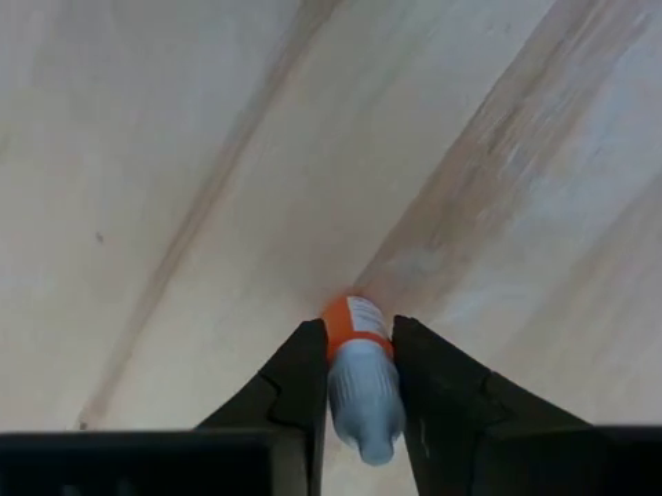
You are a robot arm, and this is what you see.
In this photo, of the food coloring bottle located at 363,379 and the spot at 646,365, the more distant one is the spot at 646,365.
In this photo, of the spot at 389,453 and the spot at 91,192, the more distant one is the spot at 91,192.
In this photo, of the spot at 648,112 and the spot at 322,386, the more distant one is the spot at 648,112.
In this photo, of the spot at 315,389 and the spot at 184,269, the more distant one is the spot at 184,269.
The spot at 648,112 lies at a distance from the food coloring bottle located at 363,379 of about 8.7 centimetres.
